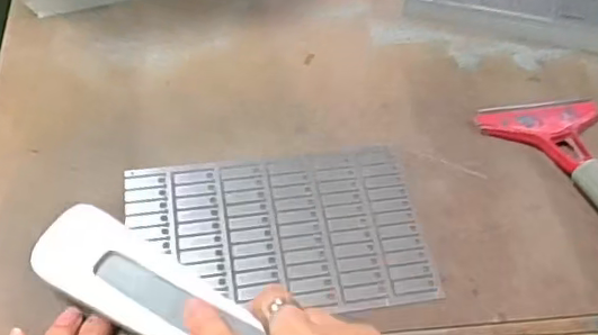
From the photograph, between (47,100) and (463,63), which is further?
(463,63)

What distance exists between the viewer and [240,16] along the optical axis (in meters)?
0.54

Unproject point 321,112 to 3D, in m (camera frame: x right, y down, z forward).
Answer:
(0.017, -0.041, 0.484)

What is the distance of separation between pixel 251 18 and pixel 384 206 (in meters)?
0.21

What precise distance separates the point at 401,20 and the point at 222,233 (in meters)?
0.25

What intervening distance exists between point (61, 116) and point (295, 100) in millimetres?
168

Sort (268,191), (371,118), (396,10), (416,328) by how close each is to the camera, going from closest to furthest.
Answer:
(416,328) → (268,191) → (371,118) → (396,10)

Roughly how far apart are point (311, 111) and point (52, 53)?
203 millimetres

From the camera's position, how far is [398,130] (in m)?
0.48

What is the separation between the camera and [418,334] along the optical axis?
38.9 cm

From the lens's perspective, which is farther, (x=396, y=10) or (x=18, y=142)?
(x=396, y=10)

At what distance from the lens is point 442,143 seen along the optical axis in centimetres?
47.9

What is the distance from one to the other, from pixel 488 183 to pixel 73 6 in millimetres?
357

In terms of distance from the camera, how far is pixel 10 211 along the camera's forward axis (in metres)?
0.41

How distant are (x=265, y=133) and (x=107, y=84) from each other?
4.87 inches

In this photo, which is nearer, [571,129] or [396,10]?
[571,129]

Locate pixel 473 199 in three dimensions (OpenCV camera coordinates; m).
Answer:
(0.123, 0.023, 0.450)

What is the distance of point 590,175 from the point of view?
0.45m

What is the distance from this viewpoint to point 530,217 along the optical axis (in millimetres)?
441

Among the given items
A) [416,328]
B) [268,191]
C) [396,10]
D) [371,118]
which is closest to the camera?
[416,328]

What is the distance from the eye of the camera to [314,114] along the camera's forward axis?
18.97 inches

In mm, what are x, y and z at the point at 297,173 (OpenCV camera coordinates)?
(-1, 4, 450)

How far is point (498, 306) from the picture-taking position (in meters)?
0.40
